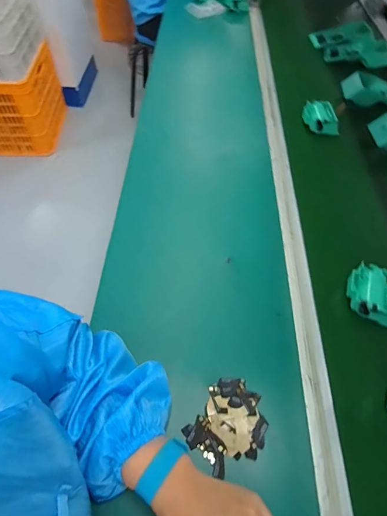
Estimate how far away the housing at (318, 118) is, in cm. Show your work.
Opposite edges: (301, 118), (338, 118)
True size ~ 8.3 cm
Size in pixels = 338 - 301 = 37 px
Focal length ~ 330 px
Depth = focal length * true size / size in pixels = 330 * 8.3 / 37 = 74.0 cm
